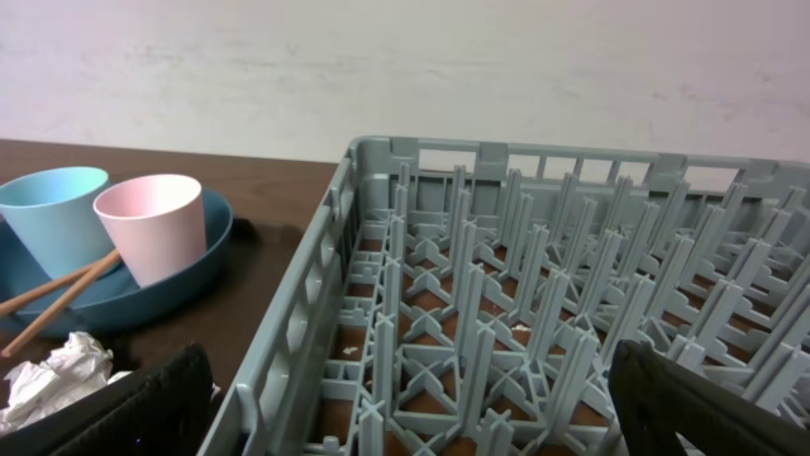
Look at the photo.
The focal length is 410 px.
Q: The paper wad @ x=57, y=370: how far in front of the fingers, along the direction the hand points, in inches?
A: I'd say 4.4 in.
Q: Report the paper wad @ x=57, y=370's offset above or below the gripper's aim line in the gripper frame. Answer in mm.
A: It's 107 mm down.
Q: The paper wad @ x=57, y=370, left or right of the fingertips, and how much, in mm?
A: Close to 205 mm to the left.
